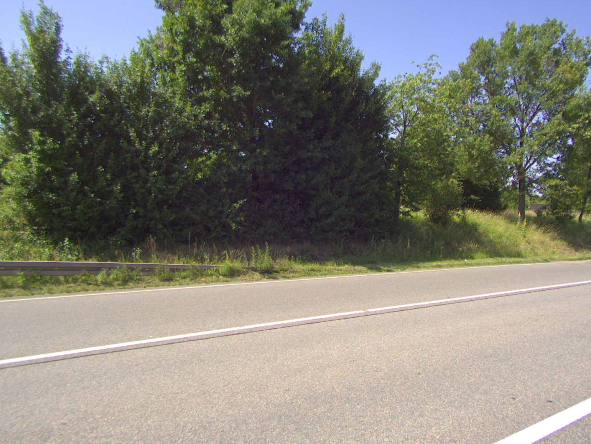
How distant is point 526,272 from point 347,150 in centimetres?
789

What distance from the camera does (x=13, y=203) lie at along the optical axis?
11488 mm

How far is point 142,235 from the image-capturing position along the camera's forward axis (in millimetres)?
12901

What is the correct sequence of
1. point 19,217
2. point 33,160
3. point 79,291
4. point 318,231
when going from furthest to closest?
point 318,231 → point 19,217 → point 33,160 → point 79,291

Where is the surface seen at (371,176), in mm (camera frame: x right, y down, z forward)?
(3760, -2158, 19105)

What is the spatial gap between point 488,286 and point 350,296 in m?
4.21

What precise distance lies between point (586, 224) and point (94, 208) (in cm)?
3852

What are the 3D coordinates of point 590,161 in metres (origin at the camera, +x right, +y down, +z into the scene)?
(26.34, -5.18, 35.45)

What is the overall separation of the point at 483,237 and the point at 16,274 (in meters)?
23.3

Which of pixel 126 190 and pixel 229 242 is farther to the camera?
pixel 229 242

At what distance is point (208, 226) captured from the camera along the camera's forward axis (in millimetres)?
14136

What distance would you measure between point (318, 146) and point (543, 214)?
29.0 m

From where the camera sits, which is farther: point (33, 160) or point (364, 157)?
point (364, 157)

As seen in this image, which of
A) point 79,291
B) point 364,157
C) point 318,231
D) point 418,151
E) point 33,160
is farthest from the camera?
point 418,151

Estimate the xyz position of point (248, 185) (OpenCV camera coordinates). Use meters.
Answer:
(-1.94, -1.43, 15.56)

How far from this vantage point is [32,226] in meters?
11.4

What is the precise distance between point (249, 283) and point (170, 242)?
4.95m

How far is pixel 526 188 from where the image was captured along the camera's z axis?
32.2 metres

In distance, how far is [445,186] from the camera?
23873 mm

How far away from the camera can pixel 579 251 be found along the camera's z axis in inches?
948

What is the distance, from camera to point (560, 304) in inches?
305

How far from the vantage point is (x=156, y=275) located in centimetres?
938

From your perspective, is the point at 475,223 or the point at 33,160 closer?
the point at 33,160
